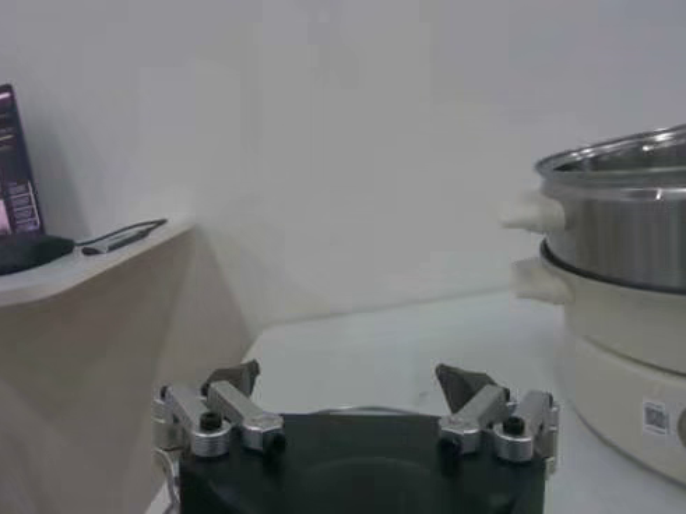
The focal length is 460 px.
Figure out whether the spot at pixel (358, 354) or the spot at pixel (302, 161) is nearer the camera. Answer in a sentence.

Looking at the spot at pixel (302, 161) and the spot at pixel (358, 354), what sits nearer the lens is the spot at pixel (358, 354).

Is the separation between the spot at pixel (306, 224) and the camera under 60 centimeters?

no

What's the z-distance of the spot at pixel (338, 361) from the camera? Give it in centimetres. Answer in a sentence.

From the viewpoint of this photo, the spot at pixel (338, 361) is 61.3 centimeters away.

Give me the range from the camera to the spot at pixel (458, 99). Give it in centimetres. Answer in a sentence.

The camera's distance to the spot at pixel (458, 99) comes out to 67.5 centimeters.

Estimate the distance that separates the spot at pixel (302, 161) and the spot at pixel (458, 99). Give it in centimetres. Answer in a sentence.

The distance from the spot at pixel (302, 161) to the spot at pixel (458, 99) is 25.1 centimeters.

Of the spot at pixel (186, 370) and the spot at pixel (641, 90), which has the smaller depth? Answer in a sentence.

Depth-wise, of the spot at pixel (186, 370) and the spot at pixel (641, 90), the nearer is the spot at pixel (641, 90).

